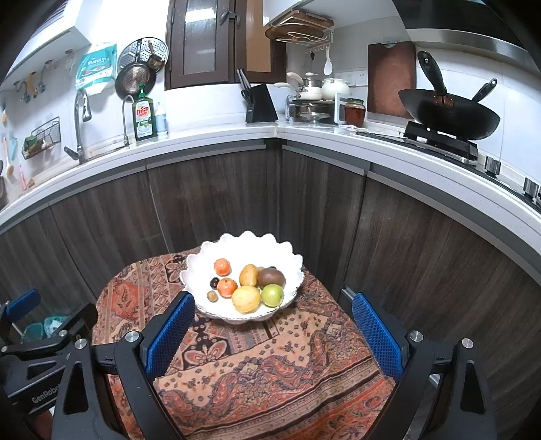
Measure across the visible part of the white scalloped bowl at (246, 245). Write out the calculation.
True span ≈ 27.2 cm
Edges: (182, 284), (301, 270)
Apparent span = sqrt((301 - 182)^2 + (284 - 270)^2) = 120 px
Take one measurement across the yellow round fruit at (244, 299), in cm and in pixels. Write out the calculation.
True span ≈ 5.9 cm
Edges: (232, 302), (260, 296)
Apparent span = sqrt((260 - 232)^2 + (302 - 296)^2) = 29 px
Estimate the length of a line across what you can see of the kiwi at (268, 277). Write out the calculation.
True span ≈ 6.1 cm
Edges: (257, 277), (284, 277)
Apparent span = 284 - 257 = 27 px
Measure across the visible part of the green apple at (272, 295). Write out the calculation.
True span ≈ 4.7 cm
Edges: (261, 295), (283, 295)
Apparent span = 283 - 261 = 22 px
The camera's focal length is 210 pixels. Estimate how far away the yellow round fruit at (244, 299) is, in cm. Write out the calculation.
Depth = focal length * true span / apparent span = 210 * 5.9 / 29 = 42.7 cm
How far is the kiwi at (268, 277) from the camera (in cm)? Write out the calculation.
Depth = focal length * true span / apparent span = 210 * 6.1 / 27 = 47.4 cm
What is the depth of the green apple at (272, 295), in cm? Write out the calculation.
Depth = focal length * true span / apparent span = 210 * 4.7 / 22 = 44.9 cm
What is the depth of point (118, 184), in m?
0.49
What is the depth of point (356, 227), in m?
0.46
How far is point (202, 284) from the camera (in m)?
0.48
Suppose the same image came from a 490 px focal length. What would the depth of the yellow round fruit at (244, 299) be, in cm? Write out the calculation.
Depth = focal length * true span / apparent span = 490 * 5.9 / 29 = 99.7 cm
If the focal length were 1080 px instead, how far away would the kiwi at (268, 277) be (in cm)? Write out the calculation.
Depth = focal length * true span / apparent span = 1080 * 6.1 / 27 = 244.0 cm
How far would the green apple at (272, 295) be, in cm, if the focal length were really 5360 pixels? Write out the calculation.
Depth = focal length * true span / apparent span = 5360 * 4.7 / 22 = 1145.1 cm
